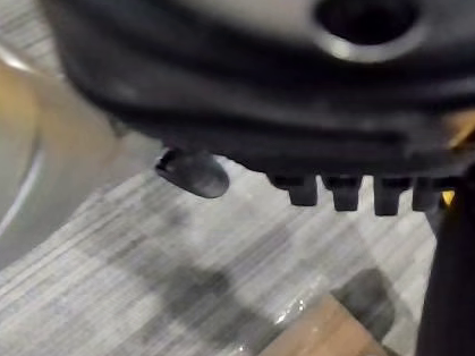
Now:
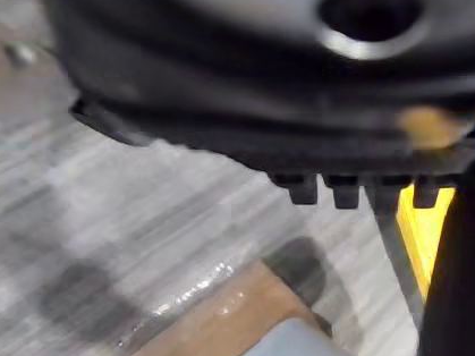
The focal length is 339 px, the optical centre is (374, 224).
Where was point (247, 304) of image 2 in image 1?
[322, 341]
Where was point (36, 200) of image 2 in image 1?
[134, 251]
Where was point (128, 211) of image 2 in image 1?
[212, 255]
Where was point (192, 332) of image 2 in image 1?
out of view
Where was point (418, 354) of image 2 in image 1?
on the gripper
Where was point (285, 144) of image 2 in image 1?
on the gripper
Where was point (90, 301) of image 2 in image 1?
[180, 341]
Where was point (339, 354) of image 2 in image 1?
out of view
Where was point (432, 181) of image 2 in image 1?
on the gripper
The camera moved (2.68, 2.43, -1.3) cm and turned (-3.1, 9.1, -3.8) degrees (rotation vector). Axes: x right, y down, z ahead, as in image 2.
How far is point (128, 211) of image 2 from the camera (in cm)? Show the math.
Same point in image 1: (212, 255)
Lens distortion: small
Without the rotation = (212, 255) rotated by (3.1, -9.1, 3.8) degrees = (139, 225)
Parallax in y = 225 − 211 = 14 px
Pixels from centre = 225 − 224 = 1 px
Depth = (focal length × move down − pixels from centre × move ahead) ÷ parallax = (339 × 2.43 − 1 × (-1.3)) ÷ 14 = (823.77 − (-1.3)) ÷ 14 = 825.07 ÷ 14 = 58.9 cm
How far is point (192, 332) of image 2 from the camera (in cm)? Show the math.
Same point in image 1: out of view, so can't triangulate
Depth by eye ≈ 64.8 cm
